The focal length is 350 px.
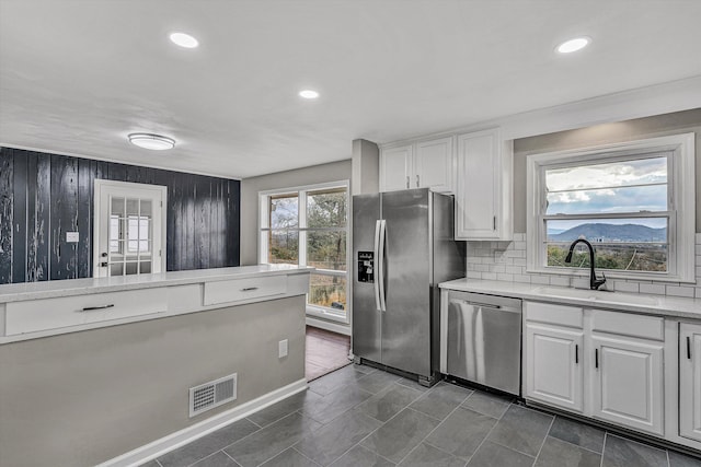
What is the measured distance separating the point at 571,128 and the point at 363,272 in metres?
2.24

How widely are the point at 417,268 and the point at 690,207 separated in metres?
2.06

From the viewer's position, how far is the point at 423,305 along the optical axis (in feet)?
10.5

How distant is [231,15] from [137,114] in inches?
74.4

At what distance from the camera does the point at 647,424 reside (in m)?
2.24

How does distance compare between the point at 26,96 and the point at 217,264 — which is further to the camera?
the point at 217,264

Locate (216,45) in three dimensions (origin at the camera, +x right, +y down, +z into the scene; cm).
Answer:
(-75, -106, 196)

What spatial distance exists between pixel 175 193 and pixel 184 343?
4035 millimetres

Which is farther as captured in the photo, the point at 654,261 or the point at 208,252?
the point at 208,252

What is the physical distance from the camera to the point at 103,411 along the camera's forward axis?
1923mm

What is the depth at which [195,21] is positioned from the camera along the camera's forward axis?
1.74 m

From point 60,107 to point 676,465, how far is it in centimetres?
504

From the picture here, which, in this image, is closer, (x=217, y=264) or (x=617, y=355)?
(x=617, y=355)

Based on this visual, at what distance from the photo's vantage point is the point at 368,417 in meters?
2.60

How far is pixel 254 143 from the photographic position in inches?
161

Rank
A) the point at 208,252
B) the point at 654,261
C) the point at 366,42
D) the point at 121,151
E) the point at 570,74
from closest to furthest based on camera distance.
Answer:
1. the point at 366,42
2. the point at 570,74
3. the point at 654,261
4. the point at 121,151
5. the point at 208,252

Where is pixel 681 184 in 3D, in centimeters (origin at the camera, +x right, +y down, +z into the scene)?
(249, -37, 262)

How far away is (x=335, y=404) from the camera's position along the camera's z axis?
2789 millimetres

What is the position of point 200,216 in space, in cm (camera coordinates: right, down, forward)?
(-256, -30, 597)

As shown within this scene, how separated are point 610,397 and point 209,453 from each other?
105 inches

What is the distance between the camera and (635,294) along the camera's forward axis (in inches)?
109

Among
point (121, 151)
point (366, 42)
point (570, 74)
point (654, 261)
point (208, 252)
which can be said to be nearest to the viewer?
point (366, 42)

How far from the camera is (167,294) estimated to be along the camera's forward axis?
2.16 metres
